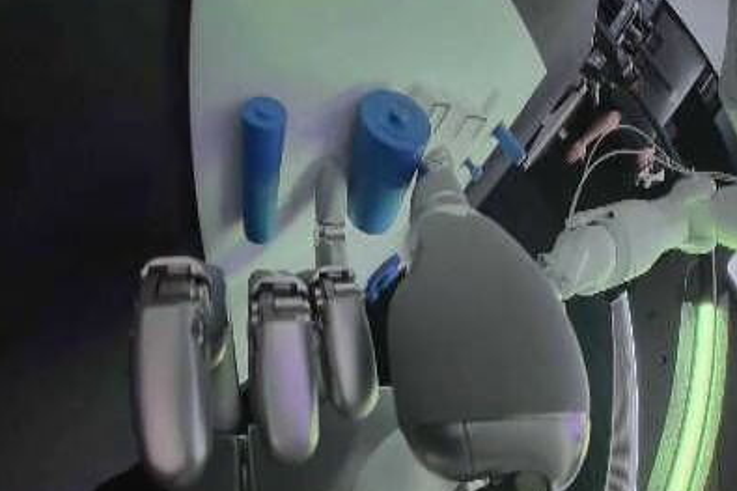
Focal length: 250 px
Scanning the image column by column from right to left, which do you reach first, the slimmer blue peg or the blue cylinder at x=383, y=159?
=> the blue cylinder
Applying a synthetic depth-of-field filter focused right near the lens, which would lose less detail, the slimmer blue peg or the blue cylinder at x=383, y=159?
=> the slimmer blue peg
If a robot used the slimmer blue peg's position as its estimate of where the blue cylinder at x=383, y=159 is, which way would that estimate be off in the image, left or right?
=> left
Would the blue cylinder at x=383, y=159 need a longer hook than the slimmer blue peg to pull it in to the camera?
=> yes
